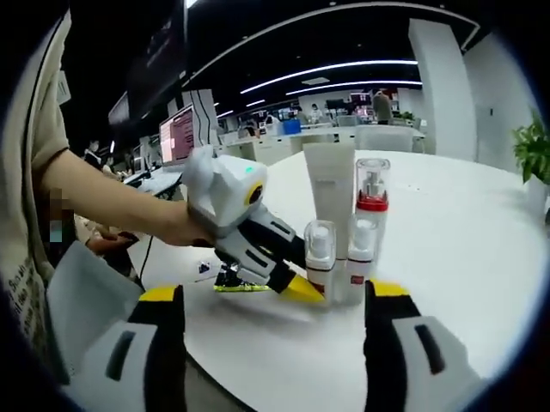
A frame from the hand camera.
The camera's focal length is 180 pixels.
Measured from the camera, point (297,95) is 480 cm away.
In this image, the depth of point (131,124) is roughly 65 cm.
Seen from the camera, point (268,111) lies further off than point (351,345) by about 482 cm.
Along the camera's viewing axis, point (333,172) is 19 cm out.
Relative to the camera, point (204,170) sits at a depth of 14 cm.
